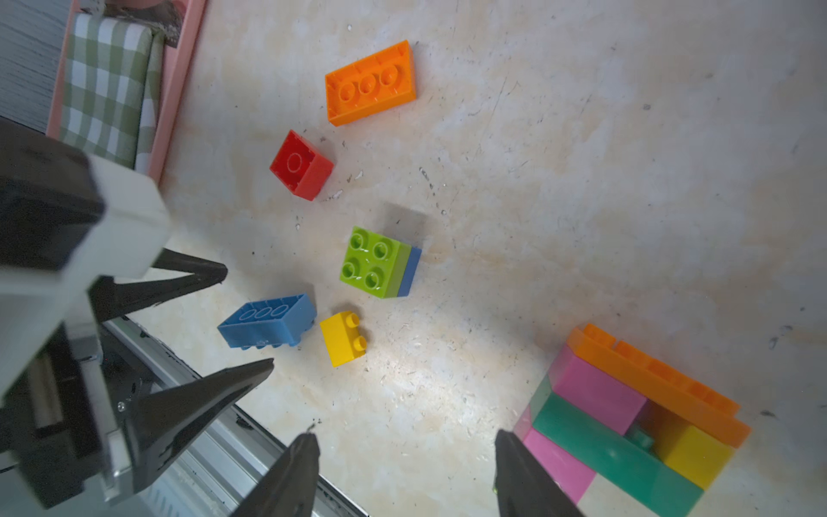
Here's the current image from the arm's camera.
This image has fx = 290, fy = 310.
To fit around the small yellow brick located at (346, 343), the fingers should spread 0.024m.
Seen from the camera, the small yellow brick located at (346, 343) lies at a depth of 0.194m.
